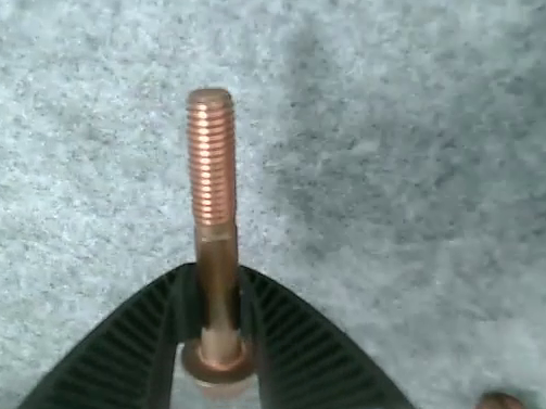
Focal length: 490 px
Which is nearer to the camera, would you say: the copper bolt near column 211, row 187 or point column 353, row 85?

the copper bolt near column 211, row 187

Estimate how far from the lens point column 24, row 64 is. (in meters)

around 0.128 meters

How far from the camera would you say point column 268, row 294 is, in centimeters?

around 11.6 centimeters

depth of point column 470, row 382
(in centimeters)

around 18.7 centimeters

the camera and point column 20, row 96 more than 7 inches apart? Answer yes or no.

no

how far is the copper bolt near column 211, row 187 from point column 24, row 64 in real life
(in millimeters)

around 70 millimeters

